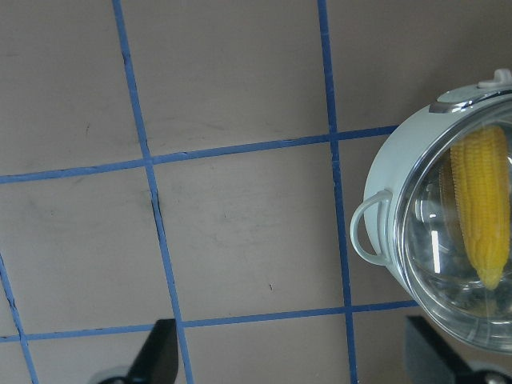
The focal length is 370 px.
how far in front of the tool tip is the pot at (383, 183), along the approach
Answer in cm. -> 22.5 cm.
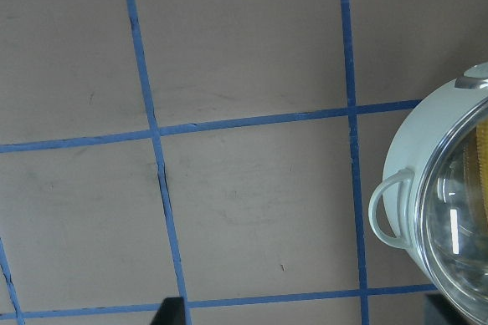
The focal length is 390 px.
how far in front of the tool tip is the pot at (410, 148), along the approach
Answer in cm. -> 21.9 cm.
